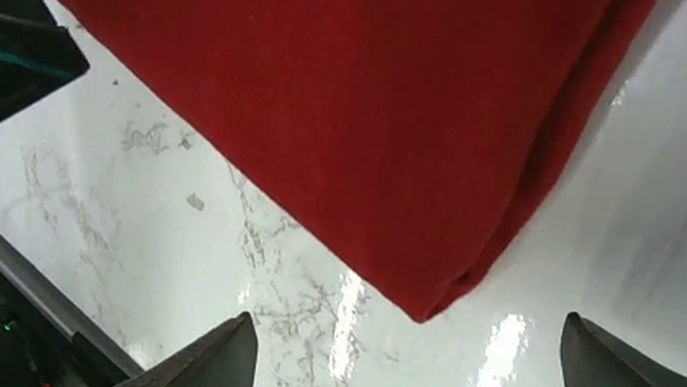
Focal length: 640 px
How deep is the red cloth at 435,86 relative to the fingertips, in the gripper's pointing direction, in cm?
about 4 cm
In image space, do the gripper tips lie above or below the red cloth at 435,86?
below
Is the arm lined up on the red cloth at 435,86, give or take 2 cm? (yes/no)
no
